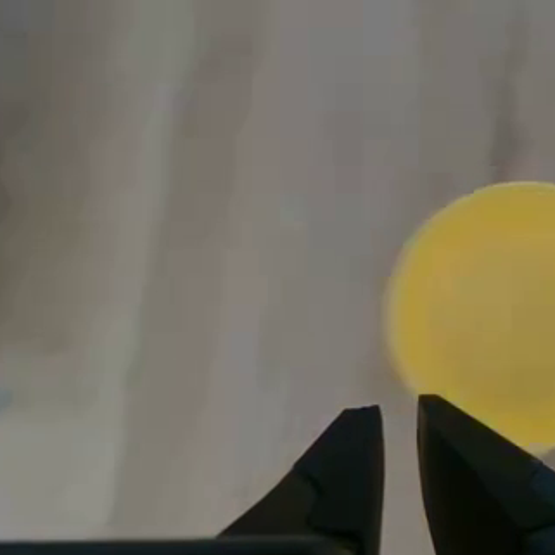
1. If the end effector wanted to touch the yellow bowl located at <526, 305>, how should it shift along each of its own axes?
right: 0.086m, down: 0.038m and forward: 0.179m
